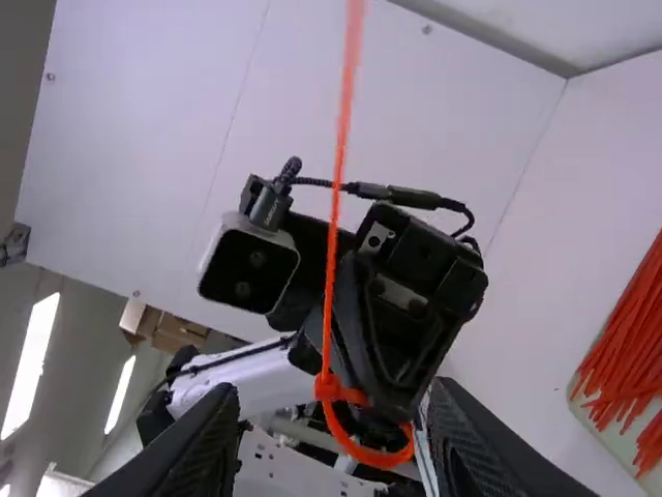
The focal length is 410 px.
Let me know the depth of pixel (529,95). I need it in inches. Approx. 31.9 inches.
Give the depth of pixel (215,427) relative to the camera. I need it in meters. Approx. 0.077 meters.
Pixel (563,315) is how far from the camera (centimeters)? Approx. 57.8 centimeters.
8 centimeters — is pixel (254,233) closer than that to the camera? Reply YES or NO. NO.
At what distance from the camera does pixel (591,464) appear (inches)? Approx. 17.7 inches.
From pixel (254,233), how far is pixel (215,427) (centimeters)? Approx. 12.7 centimeters.
